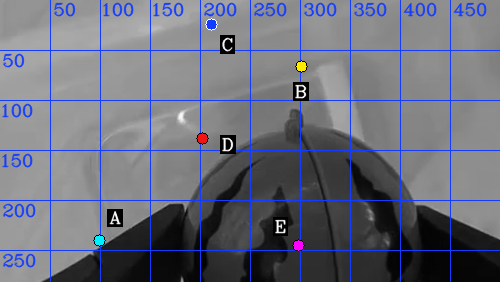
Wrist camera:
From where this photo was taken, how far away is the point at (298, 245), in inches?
3.1
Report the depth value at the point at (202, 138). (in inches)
6.9
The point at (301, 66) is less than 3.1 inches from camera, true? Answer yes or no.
No
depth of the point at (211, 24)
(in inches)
6.7
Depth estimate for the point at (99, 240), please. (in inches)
7.2
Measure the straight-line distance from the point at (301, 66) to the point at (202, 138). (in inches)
2.2
